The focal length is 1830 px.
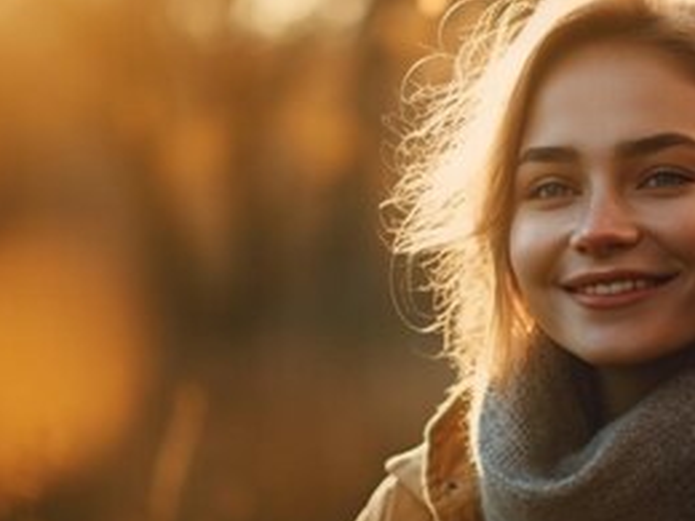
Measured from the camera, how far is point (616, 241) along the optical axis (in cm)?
253

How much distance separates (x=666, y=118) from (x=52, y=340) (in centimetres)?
825

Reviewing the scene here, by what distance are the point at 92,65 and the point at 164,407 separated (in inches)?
226

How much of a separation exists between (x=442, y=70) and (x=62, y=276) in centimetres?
364

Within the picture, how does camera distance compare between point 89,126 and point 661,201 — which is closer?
point 661,201

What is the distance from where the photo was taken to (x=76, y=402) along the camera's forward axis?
7964mm

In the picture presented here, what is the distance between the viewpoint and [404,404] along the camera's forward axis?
9754 millimetres

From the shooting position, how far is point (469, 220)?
2919 millimetres

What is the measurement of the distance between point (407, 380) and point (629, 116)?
8.07 m

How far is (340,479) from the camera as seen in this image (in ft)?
25.7

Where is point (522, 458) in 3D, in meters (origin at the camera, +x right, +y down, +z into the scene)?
(0.25, 0.29, 2.63)

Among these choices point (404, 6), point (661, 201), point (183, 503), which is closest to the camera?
point (661, 201)

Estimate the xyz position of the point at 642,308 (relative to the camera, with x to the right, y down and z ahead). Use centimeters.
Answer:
(41, 7, 254)

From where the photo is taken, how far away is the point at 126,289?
13905mm

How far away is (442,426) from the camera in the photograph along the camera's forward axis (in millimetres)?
2893

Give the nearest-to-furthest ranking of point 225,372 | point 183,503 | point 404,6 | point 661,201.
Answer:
point 661,201 < point 183,503 < point 225,372 < point 404,6

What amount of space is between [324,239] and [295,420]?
588 cm

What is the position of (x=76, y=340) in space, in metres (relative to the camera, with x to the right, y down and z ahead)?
(-1.53, 0.45, 10.44)

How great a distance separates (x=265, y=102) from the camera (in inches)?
591

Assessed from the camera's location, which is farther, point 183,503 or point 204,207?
point 204,207

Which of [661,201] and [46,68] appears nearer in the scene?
[661,201]

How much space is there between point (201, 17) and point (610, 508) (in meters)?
12.5

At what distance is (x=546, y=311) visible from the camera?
2661mm
